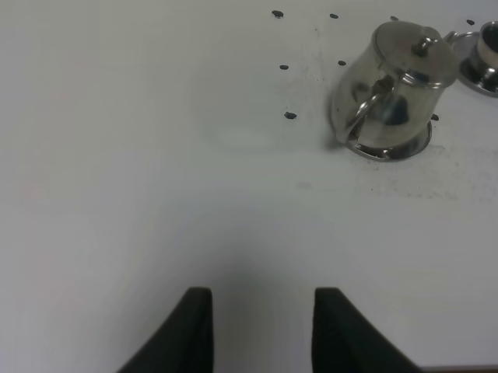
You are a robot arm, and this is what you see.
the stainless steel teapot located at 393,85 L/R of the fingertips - right
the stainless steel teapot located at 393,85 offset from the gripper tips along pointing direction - 26 centimetres
